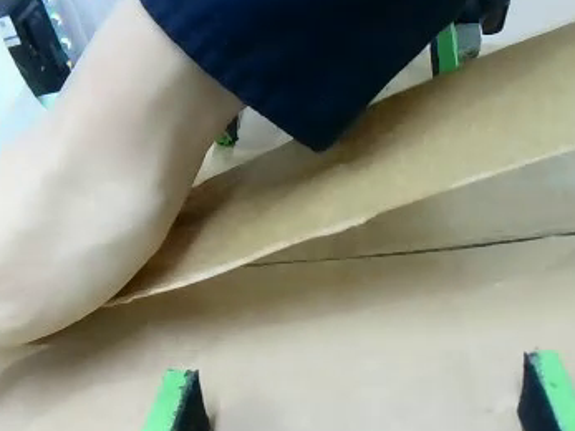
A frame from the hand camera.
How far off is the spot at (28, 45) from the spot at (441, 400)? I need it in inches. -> 75.5
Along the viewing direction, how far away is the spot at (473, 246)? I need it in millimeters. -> 314
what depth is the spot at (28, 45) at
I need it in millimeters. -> 1809
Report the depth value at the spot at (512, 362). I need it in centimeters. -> 26.1
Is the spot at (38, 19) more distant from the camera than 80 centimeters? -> yes
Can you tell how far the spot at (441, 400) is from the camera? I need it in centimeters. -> 25.6
